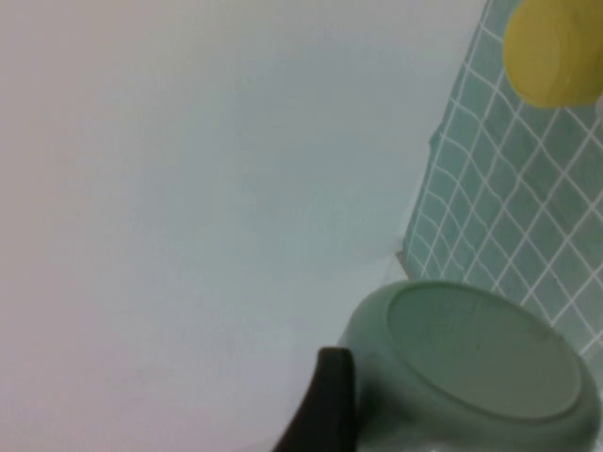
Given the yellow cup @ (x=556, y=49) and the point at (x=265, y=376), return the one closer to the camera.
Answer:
yellow cup @ (x=556, y=49)
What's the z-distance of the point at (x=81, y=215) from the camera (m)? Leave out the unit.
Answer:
0.559
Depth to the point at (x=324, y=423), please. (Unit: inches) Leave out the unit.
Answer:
3.4
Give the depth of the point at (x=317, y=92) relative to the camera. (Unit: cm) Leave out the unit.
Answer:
55.1
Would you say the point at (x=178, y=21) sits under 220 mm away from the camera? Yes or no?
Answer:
No
